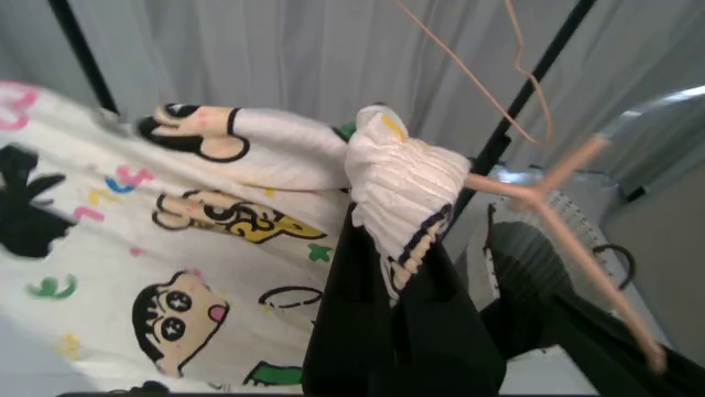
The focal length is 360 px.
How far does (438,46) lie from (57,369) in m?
1.490

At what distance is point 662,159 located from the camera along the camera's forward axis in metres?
1.610

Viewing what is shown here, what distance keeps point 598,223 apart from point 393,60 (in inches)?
46.99

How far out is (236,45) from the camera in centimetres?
120.4

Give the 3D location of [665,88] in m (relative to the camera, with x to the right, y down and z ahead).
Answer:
(1.230, -0.440, 1.381)

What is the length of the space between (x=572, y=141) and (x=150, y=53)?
169.9cm

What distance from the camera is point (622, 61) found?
1277mm

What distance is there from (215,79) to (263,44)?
0.793 ft

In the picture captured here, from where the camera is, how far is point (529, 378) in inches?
45.41

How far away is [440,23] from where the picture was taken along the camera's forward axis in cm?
115.7

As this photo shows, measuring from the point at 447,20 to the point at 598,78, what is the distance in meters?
0.659

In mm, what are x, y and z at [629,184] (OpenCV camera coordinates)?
(1376, -82, 1747)

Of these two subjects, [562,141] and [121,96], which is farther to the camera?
[562,141]

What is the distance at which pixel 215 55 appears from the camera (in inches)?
48.39

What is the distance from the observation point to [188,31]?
3.762 ft

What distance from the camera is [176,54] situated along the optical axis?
117.6cm

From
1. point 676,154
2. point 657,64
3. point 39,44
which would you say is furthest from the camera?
point 676,154

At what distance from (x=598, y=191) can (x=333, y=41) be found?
1.493 metres

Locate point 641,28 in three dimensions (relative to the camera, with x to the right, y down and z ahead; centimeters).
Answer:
(98.5, -58.7, 119.7)

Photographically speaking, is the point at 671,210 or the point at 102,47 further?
the point at 671,210

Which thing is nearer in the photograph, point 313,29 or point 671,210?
point 313,29

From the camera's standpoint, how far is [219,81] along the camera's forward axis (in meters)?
1.311

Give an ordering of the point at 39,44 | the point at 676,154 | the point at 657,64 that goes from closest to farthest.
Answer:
the point at 39,44, the point at 657,64, the point at 676,154
